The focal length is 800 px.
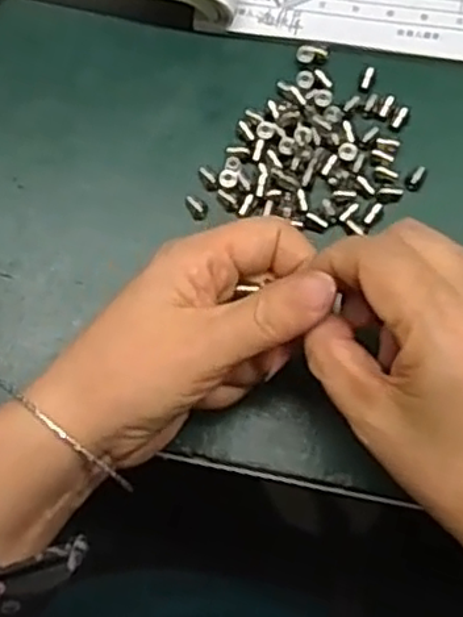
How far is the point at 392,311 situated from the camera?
235mm

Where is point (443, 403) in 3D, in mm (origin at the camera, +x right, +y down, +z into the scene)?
(60, 26, 226)

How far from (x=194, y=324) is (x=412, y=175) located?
0.464 feet

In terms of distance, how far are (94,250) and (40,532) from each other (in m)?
0.121

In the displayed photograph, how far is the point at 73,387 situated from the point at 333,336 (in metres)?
0.088

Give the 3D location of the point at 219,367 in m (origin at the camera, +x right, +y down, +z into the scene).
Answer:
(-0.004, 0.019, 0.264)

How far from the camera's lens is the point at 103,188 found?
35.8 centimetres

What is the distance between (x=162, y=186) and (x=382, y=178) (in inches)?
3.88

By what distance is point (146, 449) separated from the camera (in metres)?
0.293

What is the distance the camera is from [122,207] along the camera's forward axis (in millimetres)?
356

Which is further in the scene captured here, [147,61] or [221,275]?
[147,61]

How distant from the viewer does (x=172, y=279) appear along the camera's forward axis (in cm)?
27.4

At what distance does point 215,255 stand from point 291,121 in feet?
0.331

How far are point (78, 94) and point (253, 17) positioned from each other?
0.090 metres

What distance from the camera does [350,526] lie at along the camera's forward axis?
57.1 cm

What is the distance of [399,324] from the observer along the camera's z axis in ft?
0.763

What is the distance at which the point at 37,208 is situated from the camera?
0.357 m

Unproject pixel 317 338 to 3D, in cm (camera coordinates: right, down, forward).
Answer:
(2.9, 1.0, 26.6)

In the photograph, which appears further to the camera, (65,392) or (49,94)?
(49,94)

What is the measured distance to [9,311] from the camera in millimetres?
348

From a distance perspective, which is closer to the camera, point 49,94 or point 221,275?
point 221,275
